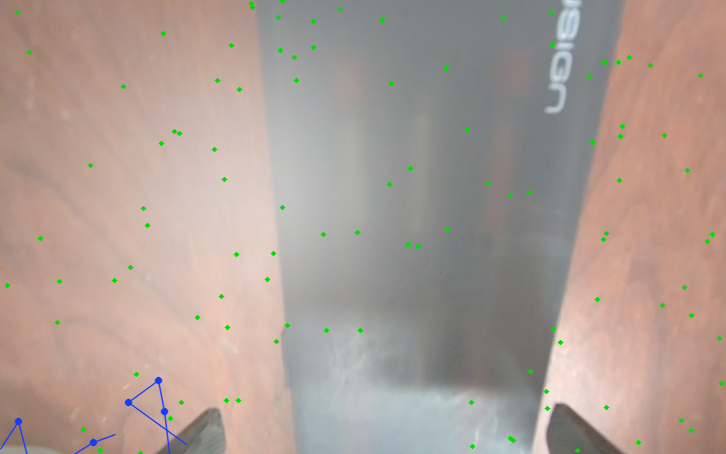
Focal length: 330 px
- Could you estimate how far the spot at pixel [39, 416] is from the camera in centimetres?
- 14.5 cm.
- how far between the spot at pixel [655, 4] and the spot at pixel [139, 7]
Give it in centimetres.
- 13.1 cm.
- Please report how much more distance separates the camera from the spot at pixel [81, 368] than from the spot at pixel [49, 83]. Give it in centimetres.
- 3.3 cm.
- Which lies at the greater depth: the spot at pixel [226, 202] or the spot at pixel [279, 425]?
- The spot at pixel [279, 425].
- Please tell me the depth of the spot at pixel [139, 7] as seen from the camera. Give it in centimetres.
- 9.2 cm.
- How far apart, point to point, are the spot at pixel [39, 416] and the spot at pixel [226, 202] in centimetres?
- 12.5 cm.
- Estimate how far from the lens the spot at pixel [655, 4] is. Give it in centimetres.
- 7.5 cm.
